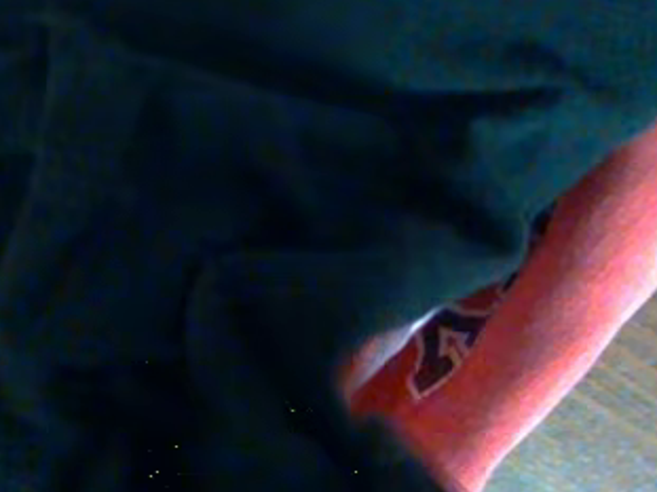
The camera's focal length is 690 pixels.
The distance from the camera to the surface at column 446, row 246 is 112mm.
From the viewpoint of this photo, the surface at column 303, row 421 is 92mm away.
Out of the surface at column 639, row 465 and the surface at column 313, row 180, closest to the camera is the surface at column 313, row 180.
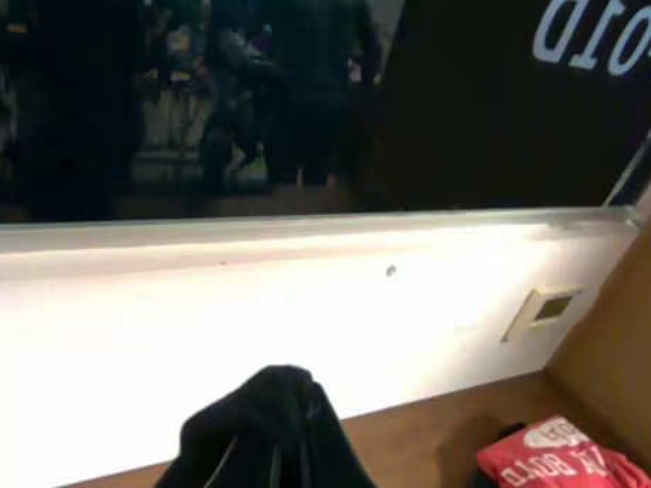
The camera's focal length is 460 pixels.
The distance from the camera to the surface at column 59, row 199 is 458mm.
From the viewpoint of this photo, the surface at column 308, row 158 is 559mm away.
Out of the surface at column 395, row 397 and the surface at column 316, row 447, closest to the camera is the surface at column 316, row 447.
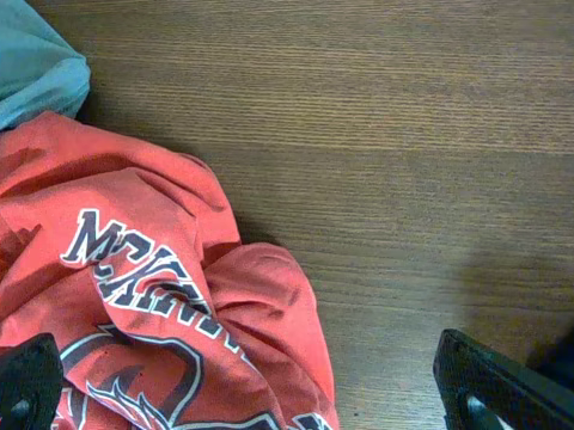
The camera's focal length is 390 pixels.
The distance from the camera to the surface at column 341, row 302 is 258mm.
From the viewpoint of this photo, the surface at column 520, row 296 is 258mm away.
